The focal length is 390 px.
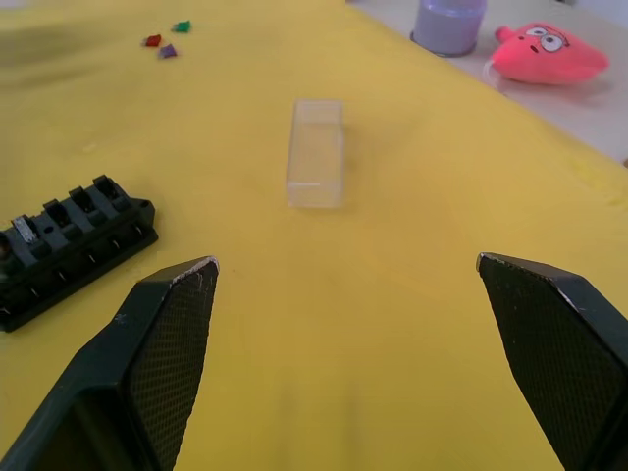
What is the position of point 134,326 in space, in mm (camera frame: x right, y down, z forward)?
(-29, 15, 63)

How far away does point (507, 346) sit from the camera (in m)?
0.090

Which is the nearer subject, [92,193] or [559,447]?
[559,447]

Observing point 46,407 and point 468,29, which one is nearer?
point 46,407

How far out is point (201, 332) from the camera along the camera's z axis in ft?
0.294

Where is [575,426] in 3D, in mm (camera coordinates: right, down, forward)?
(44, 32, 66)

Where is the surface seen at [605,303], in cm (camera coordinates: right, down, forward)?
(5.0, 1.2, 6.7)

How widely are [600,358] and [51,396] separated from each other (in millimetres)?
82

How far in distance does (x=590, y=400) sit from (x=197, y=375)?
0.074 m

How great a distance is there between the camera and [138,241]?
236mm

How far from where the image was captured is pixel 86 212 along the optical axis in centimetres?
23.2

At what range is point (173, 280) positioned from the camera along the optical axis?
0.243 feet

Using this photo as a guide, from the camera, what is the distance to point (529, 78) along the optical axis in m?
0.390

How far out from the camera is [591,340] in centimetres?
6.2

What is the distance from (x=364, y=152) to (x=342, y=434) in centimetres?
19.5

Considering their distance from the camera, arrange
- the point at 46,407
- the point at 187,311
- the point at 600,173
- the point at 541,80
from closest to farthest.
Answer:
1. the point at 46,407
2. the point at 187,311
3. the point at 600,173
4. the point at 541,80

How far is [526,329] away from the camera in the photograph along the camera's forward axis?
0.081 metres

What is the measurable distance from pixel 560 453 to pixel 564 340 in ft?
0.070

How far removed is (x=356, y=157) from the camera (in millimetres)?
289

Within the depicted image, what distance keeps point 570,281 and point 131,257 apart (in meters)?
0.231

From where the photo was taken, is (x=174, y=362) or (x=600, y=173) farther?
(x=600, y=173)

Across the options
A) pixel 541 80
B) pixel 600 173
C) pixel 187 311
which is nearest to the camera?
pixel 187 311
